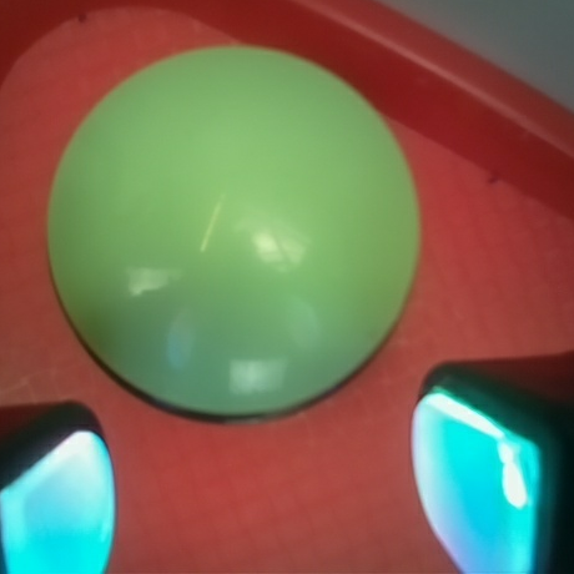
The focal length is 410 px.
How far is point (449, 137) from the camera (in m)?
0.111
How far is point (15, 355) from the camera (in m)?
0.102
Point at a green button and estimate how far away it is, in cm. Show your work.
Pixel: (232, 225)
Opposite edges: (48, 232), (419, 232)
Span in pixels = 419 - 48 = 371 px
Actual span ≈ 6.9 cm
Depth = focal length × actual span / span in pixels = 410 × 6.9 / 371 = 7.6 cm
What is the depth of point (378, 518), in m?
0.109
